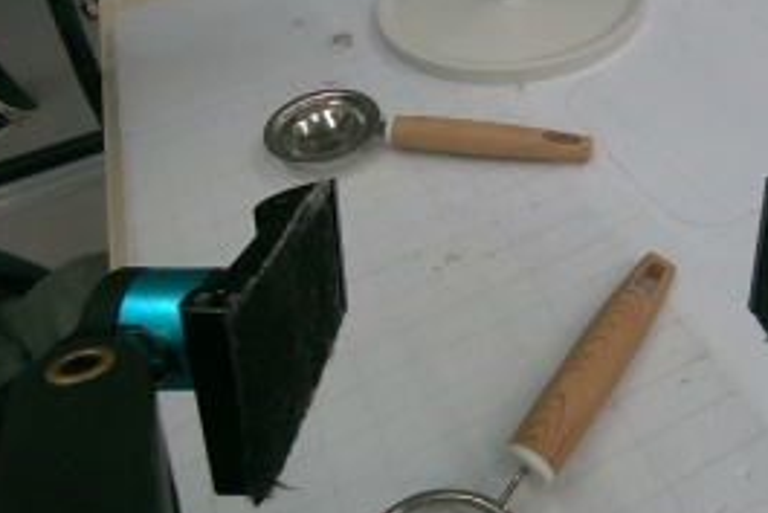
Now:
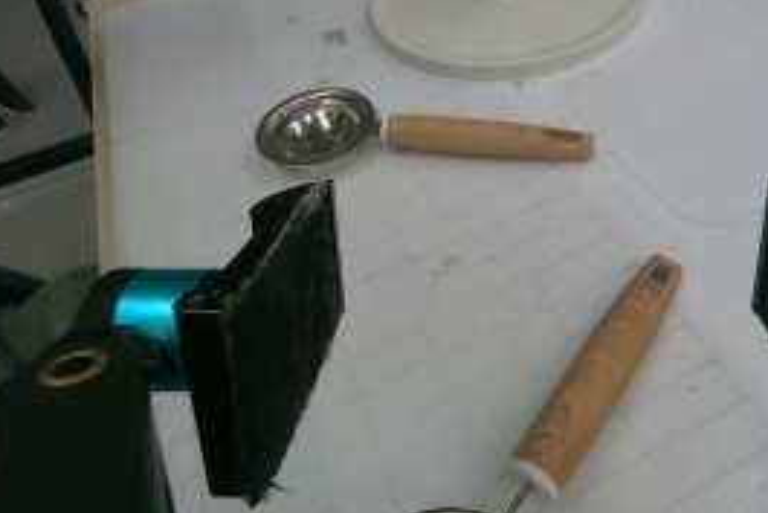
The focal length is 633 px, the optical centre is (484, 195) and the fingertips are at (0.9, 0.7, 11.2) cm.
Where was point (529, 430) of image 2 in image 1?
[526, 417]
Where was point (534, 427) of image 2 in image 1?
[531, 415]
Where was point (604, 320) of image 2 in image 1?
[599, 314]
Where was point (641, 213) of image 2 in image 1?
[637, 213]
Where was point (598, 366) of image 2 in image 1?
[593, 358]
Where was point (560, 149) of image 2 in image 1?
[560, 151]
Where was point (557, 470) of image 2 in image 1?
[553, 455]
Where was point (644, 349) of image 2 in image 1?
[638, 342]
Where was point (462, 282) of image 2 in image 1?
[462, 277]
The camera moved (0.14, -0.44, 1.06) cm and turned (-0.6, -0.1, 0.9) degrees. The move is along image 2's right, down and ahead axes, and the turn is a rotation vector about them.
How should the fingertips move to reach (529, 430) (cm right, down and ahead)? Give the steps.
Same point in image 1: (526, 417)
Lens distortion: small
Corrected for the turn = (526, 417) rotated by (0.6, 0.1, -0.9) degrees = (530, 409)
Disparity in y = 409 − 430 = -21 px
Pixels from centre = 409 − 195 = 214 px
Depth = (focal length × move down − pixels from centre × move ahead) ÷ disparity = (633 × (-0.44) − 214 × 1.06) ÷ (-21) = (-278.52 − 226.84) ÷ (-21) = -505.36 ÷ (-21) = 24.1 cm
Right of the camera = (x − centre x) × depth ÷ focal length = (529 − 484) × 24.1 ÷ 633 = 1.7 cm
Down from the camera = (y − centre y) × depth ÷ focal length = (430 − 195) × 24.1 ÷ 633 = 8.9 cm
From the fingertips = (right, down, depth) − fingertips = (1.7, 8.9, 24.1) − (0.9, 0.7, 11.2) = (0.8, 8.2, 12.9) cm
Would the fingertips close on that exact spot? no
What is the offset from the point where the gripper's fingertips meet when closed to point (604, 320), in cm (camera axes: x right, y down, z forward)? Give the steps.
Same point in image 1: (599, 314)
Lens distortion: small
Corrected for the turn = (599, 314) rotated by (0.6, 0.1, -0.9) degrees = (602, 305)
Disparity in y = 305 − 320 = -15 px
Pixels from centre = 305 − 195 = 110 px
Depth = (focal length × move down − pixels from centre × move ahead) ÷ disparity = (633 × (-0.44) − 110 × 1.06) ÷ (-15) = (-278.52 − 116.6) ÷ (-15) = -395.12 ÷ (-15) = 26.3 cm
Right of the camera = (x − centre x) × depth ÷ focal length = (604 − 484) × 26.3 ÷ 633 = 5.0 cm
Down from the camera = (y − centre y) × depth ÷ focal length = (320 − 195) × 26.3 ÷ 633 = 5.2 cm
From the fingertips = (right, down, depth) − fingertips = (5.0, 5.2, 26.3) − (0.9, 0.7, 11.2) = (4.1, 4.5, 15.1) cm
Would the fingertips close on that exact spot? no
